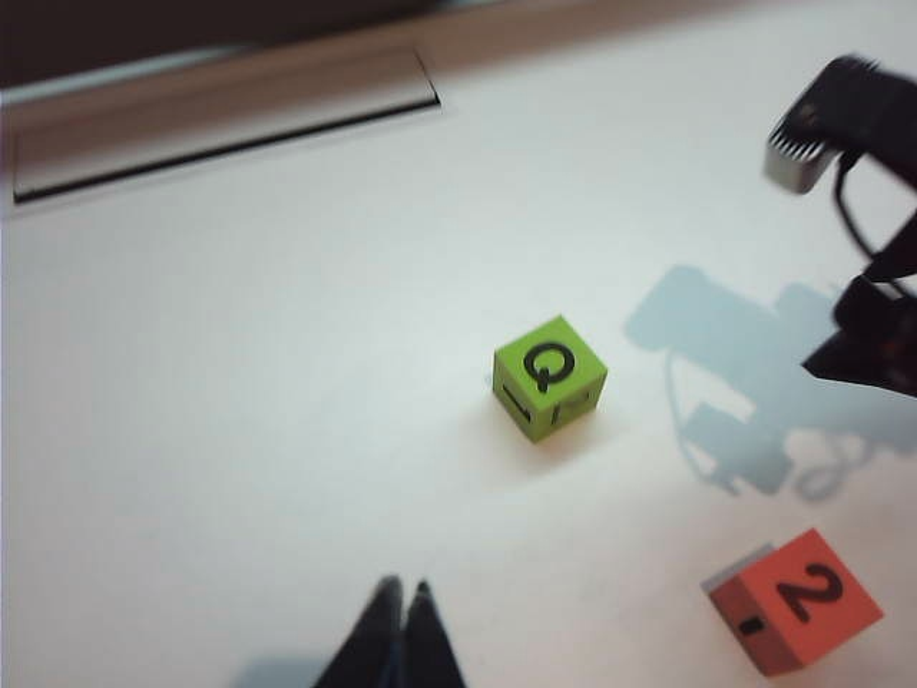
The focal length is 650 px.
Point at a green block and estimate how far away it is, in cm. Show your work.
Location: (549, 376)
Opposite edges: (502, 404), (591, 351)
Span in pixels = sqrt((591 - 502)^2 + (404 - 351)^2) = 104 px
Real span: about 6.9 cm
Distance = focal length * real span / span in pixels = 650 * 6.9 / 104 = 43.1 cm
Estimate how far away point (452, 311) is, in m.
0.487
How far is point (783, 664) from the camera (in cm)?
32.7
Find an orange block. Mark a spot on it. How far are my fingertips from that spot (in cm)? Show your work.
Where the fingertips would meet: at (407, 606), depth: about 9.5 cm
Orange block: at (794, 602), depth: about 32.6 cm
Forward = object depth - fingertip depth = 32.6 - 9.5 = 23.1 cm
Right of the fingertips: about 17.1 cm
Down from the fingertips: about 9.0 cm
Straight-line distance = sqrt(forward^2 + right^2 + down^2) = sqrt(23.1^2 + 17.1^2 + 9.0^2) = 30.1 cm
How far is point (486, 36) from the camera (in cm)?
67.3
